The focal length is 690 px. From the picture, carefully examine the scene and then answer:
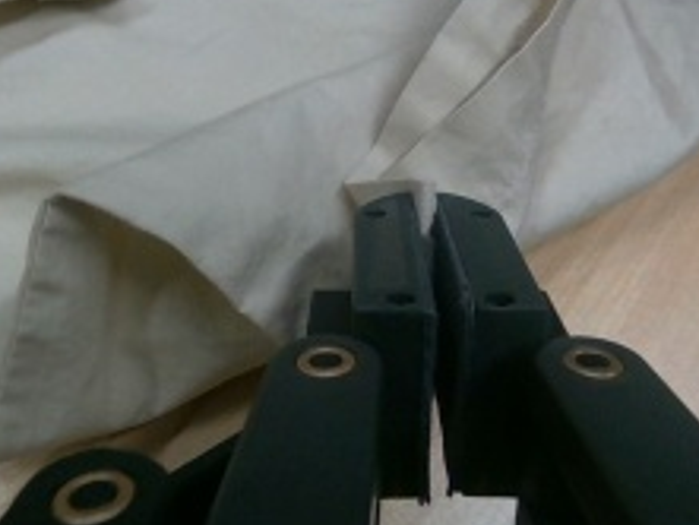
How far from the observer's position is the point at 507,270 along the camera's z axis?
0.283ft

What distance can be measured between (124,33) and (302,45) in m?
0.040

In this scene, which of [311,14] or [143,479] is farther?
[311,14]

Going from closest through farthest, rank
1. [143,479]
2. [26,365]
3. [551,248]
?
[143,479] → [26,365] → [551,248]

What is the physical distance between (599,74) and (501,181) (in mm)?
47

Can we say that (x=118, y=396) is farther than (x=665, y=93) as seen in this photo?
No

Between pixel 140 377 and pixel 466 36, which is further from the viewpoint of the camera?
pixel 466 36

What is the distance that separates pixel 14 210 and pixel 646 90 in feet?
0.466

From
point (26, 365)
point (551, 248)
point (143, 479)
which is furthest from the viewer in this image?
point (551, 248)

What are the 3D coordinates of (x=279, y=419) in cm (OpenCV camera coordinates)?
(-0.7, 1.5, 6.5)

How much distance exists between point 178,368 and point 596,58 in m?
0.123

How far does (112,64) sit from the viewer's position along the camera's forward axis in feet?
0.489

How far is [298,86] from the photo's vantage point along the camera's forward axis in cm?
14.7

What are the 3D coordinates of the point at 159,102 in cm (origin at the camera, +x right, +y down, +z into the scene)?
(-4.1, -3.5, 14.7)

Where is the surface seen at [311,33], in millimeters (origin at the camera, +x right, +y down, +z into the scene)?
(-9, -55, 162)

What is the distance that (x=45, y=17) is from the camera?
5.93 inches

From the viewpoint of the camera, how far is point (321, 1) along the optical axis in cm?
16.7

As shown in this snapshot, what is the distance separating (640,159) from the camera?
0.157 metres

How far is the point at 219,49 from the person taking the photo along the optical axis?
0.156 metres

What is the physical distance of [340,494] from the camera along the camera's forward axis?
5.6 centimetres

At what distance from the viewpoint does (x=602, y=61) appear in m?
0.164

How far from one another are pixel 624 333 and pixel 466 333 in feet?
0.253

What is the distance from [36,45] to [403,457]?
122 mm
